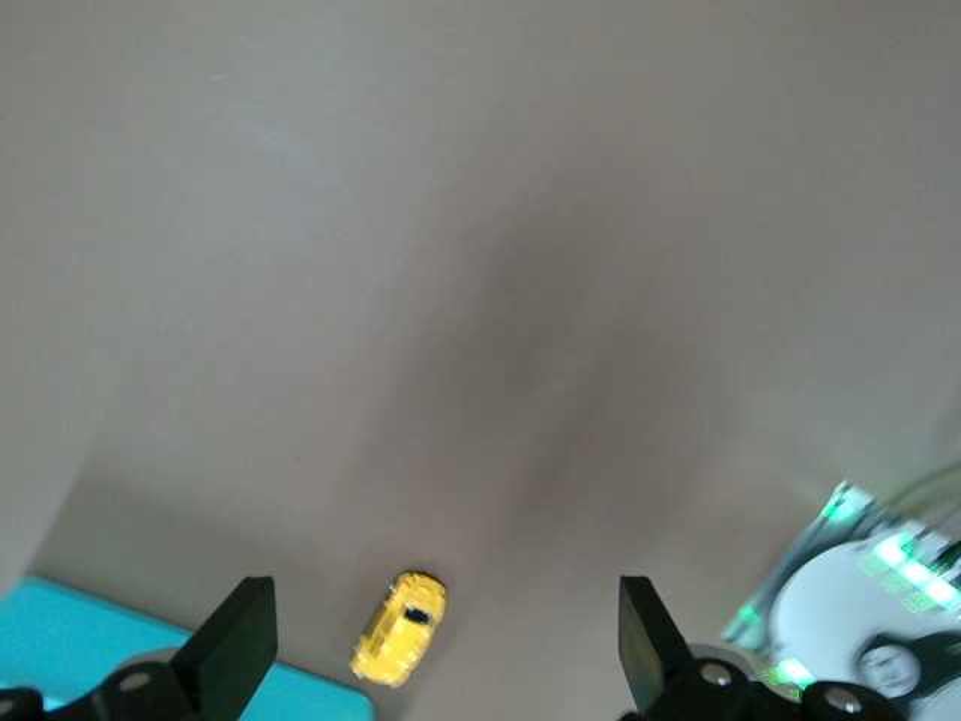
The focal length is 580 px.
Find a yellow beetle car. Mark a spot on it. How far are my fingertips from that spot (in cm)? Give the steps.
Where the fingertips would meet: pixel (448, 587), depth ≈ 16.4 cm
Yellow beetle car: pixel (398, 627), depth ≈ 40.1 cm
Forward = object depth − fingertip depth = 40.1 − 16.4 = 23.7 cm
Right of the fingertips ≈ -5.0 cm
Down from the fingertips ≈ 11.8 cm
Straight-line distance = √(forward² + right² + down²) = √(23.7² + (-5.0)² + 11.8²) = 26.9 cm
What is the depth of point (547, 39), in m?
0.32
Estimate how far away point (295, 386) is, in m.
0.35
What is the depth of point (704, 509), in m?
0.44
